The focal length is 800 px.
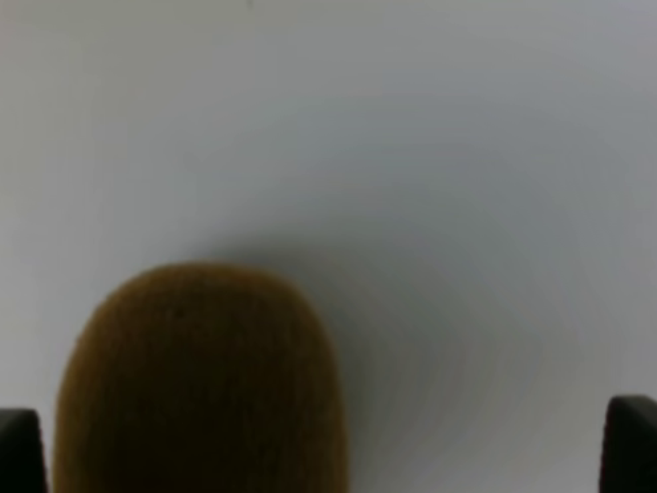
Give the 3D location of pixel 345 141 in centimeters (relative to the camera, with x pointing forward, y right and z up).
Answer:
(17.9, 0.4, 2.4)

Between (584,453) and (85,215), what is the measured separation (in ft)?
0.399

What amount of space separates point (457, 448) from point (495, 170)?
0.061m

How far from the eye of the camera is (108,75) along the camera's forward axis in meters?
0.184

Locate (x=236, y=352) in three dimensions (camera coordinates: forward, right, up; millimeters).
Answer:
(136, -16, -18)

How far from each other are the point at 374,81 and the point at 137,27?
2.22 inches

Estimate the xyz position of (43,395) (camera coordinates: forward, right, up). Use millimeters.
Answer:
(182, -65, -34)

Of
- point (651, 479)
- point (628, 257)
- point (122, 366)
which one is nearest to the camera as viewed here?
point (651, 479)

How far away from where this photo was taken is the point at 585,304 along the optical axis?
0.573ft

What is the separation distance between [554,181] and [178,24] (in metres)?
0.091

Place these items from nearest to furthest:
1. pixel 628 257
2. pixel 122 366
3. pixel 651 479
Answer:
1. pixel 651 479
2. pixel 122 366
3. pixel 628 257

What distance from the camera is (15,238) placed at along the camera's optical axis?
0.184 m

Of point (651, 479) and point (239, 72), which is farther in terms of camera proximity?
point (239, 72)

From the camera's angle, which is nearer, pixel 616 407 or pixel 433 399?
pixel 616 407

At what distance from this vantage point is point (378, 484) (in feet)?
0.578

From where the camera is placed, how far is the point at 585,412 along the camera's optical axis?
17.4 centimetres

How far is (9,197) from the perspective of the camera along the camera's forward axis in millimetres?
184

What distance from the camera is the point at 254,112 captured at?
0.181 m

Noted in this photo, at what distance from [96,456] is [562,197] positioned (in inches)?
4.29

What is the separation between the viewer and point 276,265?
18.0 cm

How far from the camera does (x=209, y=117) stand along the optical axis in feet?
0.596

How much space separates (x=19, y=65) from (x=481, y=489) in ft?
0.463

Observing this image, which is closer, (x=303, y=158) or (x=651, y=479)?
(x=651, y=479)
